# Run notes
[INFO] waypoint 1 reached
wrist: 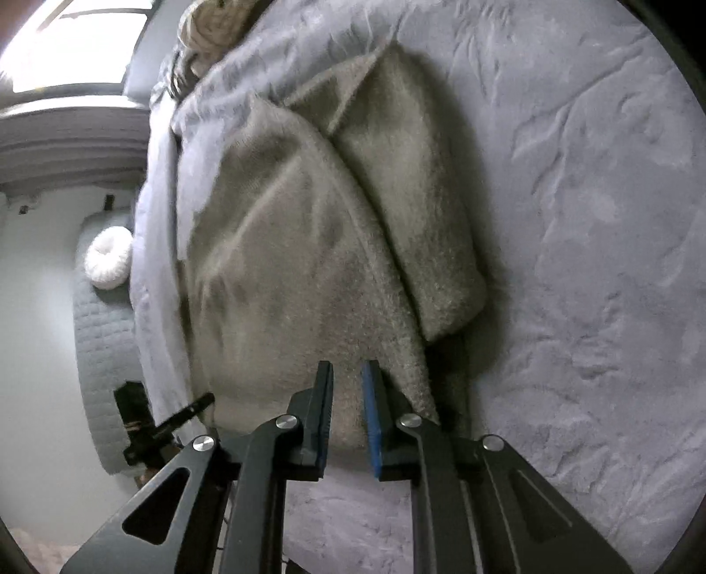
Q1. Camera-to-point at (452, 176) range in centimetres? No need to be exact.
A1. 10

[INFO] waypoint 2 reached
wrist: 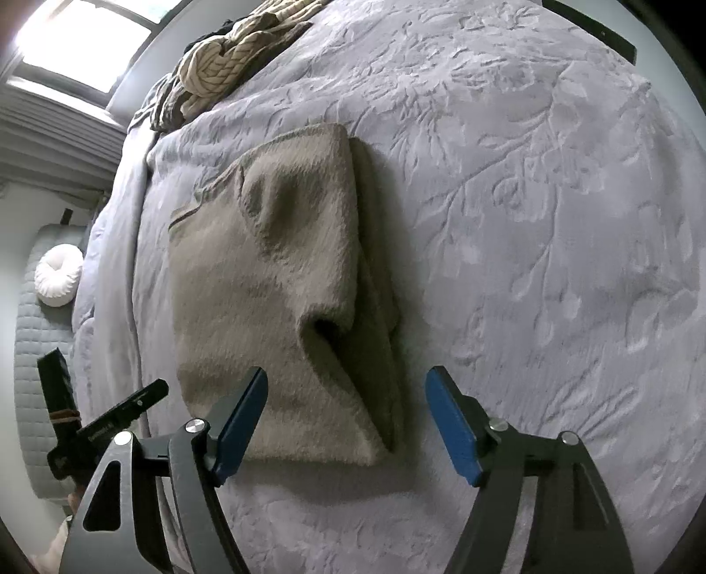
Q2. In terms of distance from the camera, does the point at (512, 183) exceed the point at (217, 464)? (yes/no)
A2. Yes

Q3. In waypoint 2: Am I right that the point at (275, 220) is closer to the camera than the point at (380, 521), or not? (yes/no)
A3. No

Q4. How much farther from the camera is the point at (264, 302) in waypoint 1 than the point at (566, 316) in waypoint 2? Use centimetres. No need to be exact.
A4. 10

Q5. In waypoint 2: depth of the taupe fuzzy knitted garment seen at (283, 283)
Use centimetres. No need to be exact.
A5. 18

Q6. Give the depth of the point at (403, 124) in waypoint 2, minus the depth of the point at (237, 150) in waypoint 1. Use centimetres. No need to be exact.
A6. -4

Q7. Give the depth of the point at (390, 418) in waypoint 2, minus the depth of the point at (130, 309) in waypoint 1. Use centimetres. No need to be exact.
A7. -104

